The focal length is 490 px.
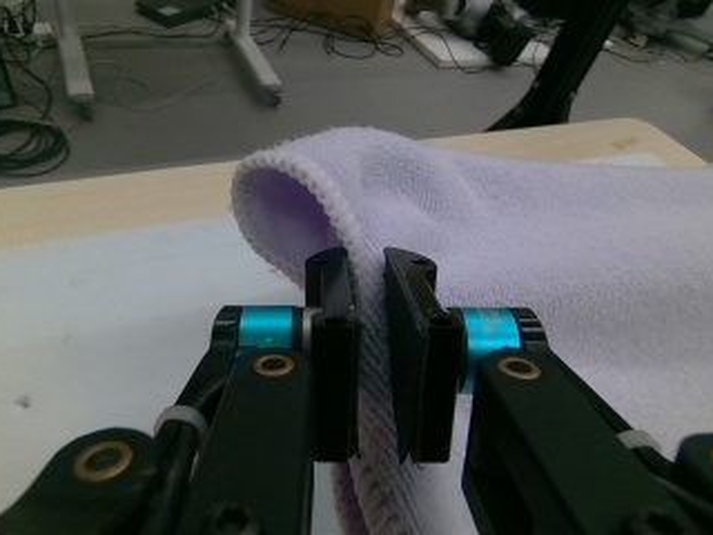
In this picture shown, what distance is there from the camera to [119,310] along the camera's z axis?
0.23 meters

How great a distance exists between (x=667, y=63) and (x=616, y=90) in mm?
668

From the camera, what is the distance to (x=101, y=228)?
274mm

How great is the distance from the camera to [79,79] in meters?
1.34

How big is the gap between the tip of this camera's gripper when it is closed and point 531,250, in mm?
101

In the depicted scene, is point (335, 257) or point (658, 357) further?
point (658, 357)

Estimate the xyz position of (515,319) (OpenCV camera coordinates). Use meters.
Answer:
(0.027, 0.009, 0.086)

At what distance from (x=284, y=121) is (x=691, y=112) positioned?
1895 mm

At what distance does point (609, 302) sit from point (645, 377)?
0.03 meters

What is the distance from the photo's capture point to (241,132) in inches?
56.95

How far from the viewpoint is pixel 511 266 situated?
0.18 meters

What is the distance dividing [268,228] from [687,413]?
16.7 centimetres

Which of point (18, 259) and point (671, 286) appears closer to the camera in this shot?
point (671, 286)

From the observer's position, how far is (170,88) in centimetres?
152.9

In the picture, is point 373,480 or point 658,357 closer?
point 373,480

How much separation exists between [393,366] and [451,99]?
1939 mm

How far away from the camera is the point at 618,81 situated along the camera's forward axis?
7.717ft

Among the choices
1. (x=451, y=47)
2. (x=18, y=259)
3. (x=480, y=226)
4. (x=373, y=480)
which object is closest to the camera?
(x=373, y=480)

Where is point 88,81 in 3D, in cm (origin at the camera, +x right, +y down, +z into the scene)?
(-78.4, -54.4, 134.7)

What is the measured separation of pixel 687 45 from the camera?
114.12 inches

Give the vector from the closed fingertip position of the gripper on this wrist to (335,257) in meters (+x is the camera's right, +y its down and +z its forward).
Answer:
(-0.005, -0.010, -0.012)

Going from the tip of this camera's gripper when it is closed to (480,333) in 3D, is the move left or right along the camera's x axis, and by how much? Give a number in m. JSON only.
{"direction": "right", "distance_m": 0.020}

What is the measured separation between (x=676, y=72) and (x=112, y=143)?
2744 mm

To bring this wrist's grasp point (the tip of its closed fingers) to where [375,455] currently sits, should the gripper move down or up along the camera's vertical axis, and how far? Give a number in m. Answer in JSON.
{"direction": "down", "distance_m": 0.028}

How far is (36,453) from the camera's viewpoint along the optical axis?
0.18 m

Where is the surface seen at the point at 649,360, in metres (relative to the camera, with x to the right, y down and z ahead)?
(0.110, 0.035, 0.191)

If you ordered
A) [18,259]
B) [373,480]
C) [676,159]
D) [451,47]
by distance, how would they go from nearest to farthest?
[373,480]
[18,259]
[676,159]
[451,47]
